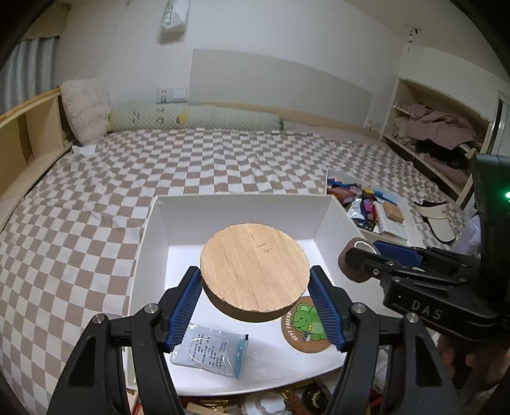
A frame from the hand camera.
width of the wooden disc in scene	6.2 cm
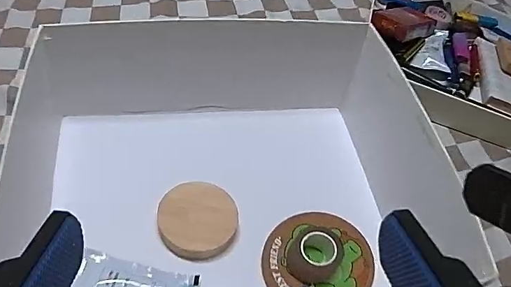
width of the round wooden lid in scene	6.8 cm
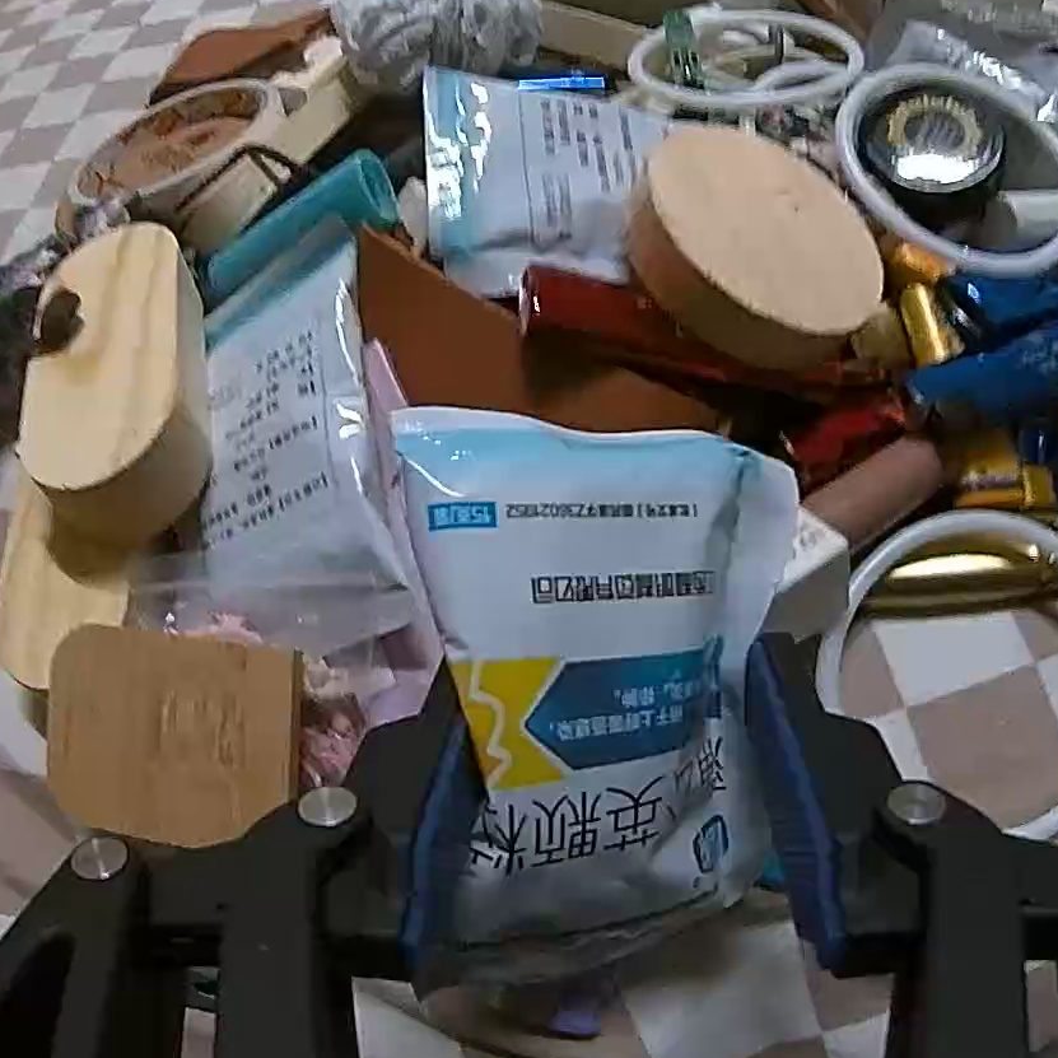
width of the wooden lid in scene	6.4 cm
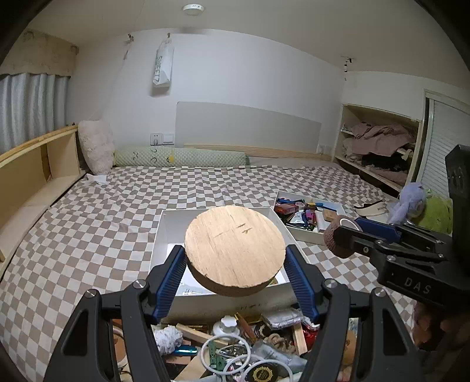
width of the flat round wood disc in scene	6.3 cm
